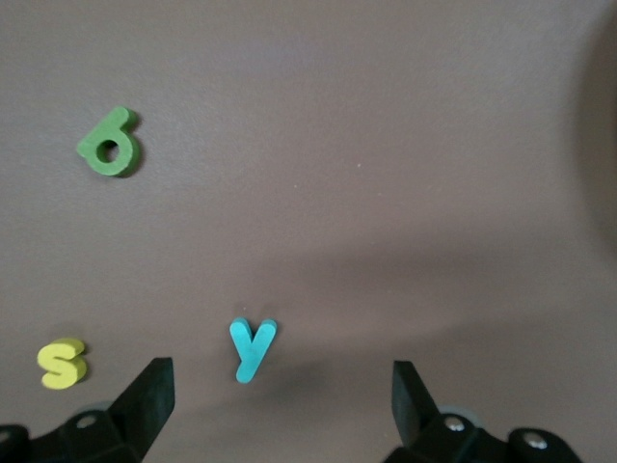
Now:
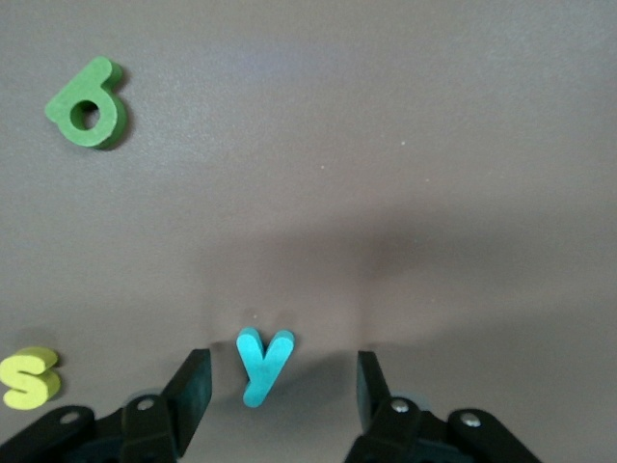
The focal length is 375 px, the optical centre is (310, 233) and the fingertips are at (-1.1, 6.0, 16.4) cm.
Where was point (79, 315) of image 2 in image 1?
[102, 311]
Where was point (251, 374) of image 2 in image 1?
[241, 355]
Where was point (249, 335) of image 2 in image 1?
[240, 323]
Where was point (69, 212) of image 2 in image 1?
[94, 228]
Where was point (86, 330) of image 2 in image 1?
[107, 323]
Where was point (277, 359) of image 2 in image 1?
[263, 342]
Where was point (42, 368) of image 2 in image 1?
[73, 355]
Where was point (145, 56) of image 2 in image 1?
[153, 104]
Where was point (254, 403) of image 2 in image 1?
[245, 379]
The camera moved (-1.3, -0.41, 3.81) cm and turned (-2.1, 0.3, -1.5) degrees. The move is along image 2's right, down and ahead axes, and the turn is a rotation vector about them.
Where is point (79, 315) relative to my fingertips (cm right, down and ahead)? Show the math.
In image 1: (102, 311)
Lens distortion: small
Corrected for the turn = (102, 311) rotated by (2.1, -0.3, 1.5) degrees = (99, 292)
Disparity in y = 292 - 315 = -23 px
Pixels from centre = 292 - 233 = 59 px
Depth = (focal length * move down - pixels from centre * move ahead) / disparity = (375 * (-0.41) - 59 * 3.81) / (-23) = (-153.75 - 224.79) / (-23) = -378.54 / (-23) = 16.5 cm
Right of the camera ~ -10.3 cm
Down from the camera ~ 3.7 cm
Offset = (right, down, depth) - fingertips = (-10.3, 3.7, 16.5) - (-1.1, 6.0, 16.4) = (-9.2, -2.3, 0.1) cm
Is that point where the fingertips would close? no
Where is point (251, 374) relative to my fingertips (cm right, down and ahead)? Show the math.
In image 1: (241, 355)
Lens distortion: small
Corrected for the turn = (241, 355) rotated by (2.1, -0.3, 1.5) degrees = (237, 338)
Disparity in y = 338 - 374 = -36 px
Pixels from centre = 338 - 233 = 105 px
Depth = (focal length * move down - pixels from centre * move ahead) / disparity = (375 * (-0.41) - 105 * 3.81) / (-36) = (-153.75 - 400.05) / (-36) = -553.8 / (-36) = 15.4 cm
Right of the camera = (x - centre x) * depth / focal length = (251 - 310) * 15.4 / 375 = -2.4 cm
Down from the camera = (y - centre y) * depth / focal length = (374 - 233) * 15.4 / 375 = 5.8 cm
Offset = (right, down, depth) - fingertips = (-2.4, 5.8, 15.4) - (-1.1, 6.0, 16.4) = (-1.3, -0.2, -1.0) cm
Is that point where the fingertips would close? yes
